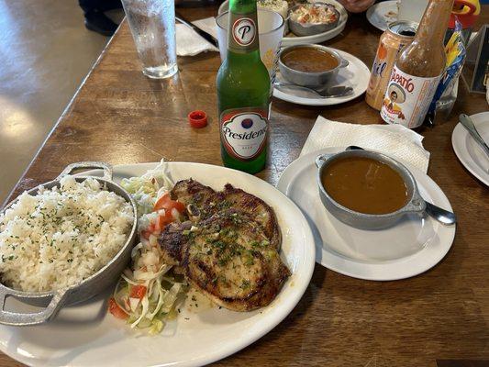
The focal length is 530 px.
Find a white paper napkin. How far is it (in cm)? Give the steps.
Position in the image: (370, 139)
Endpoints: (311, 131), (428, 151)
Span in pixels = √((428 - 311)² + (151 - 131)²) = 119 px
Real span ≈ 14.6 cm
Depth = focal length · real span / span in pixels = 530 · 14.6 / 119 = 65.0 cm
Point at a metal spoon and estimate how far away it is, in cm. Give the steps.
Position in the image: (429, 206)
Endpoints: (350, 146), (454, 223)
Span in pixels = √((454 - 350)² + (223 - 146)²) = 129 px
Real span ≈ 13.5 cm
Depth = focal length · real span / span in pixels = 530 · 13.5 / 129 = 55.5 cm
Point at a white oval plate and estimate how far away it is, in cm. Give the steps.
Position in the image: (369, 245)
Endpoints: (277, 186), (442, 258)
Span in pixels = √((442 - 277)² + (258 - 186)²) = 180 px
Real span ≈ 18.3 cm
Depth = focal length · real span / span in pixels = 530 · 18.3 / 180 = 53.9 cm
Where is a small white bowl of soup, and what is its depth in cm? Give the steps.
Position in the image: (367, 189)
Endpoints: (317, 173), (425, 206)
Span in pixels = √((425 - 317)² + (206 - 173)²) = 113 px
Real span ≈ 11.8 cm
Depth = focal length · real span / span in pixels = 530 · 11.8 / 113 = 55.3 cm
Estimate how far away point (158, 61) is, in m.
0.782
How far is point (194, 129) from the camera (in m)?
0.689
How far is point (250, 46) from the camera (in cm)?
54.4
